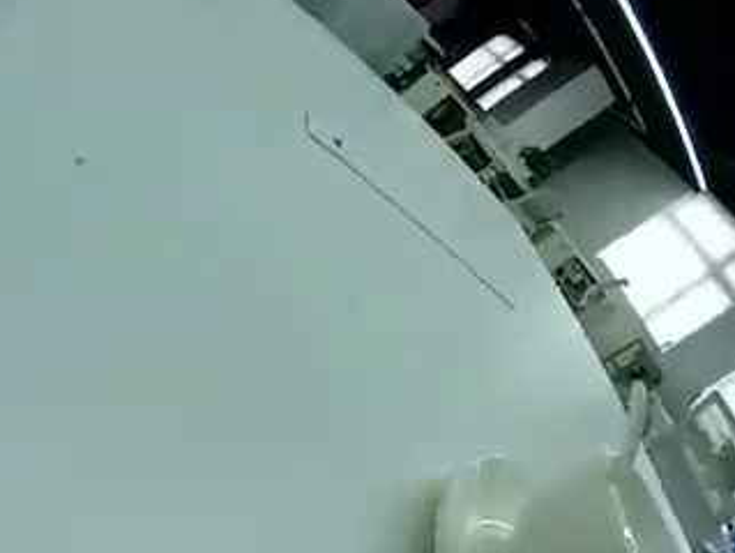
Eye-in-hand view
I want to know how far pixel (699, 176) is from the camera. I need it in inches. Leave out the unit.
177.1
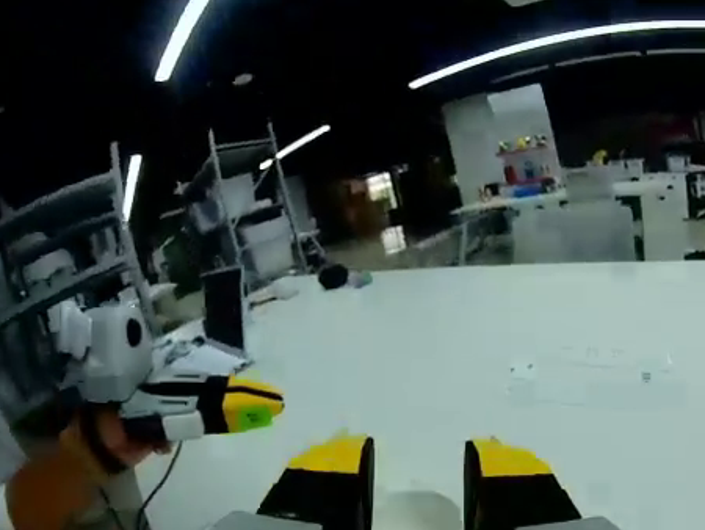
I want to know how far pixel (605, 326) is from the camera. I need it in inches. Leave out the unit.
19.2
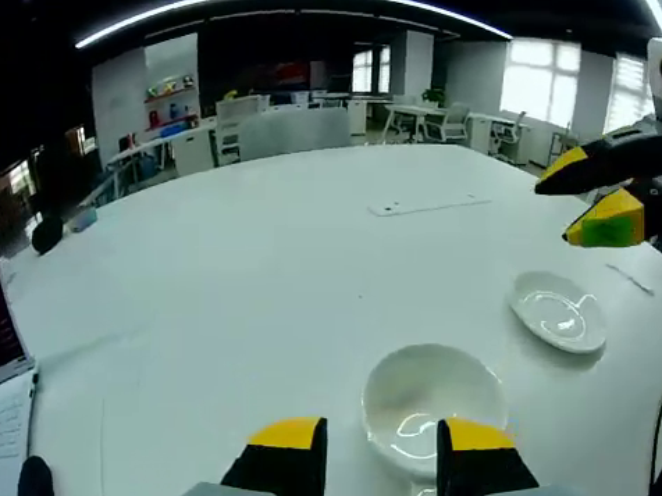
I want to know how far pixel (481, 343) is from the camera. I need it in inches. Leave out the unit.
10.5
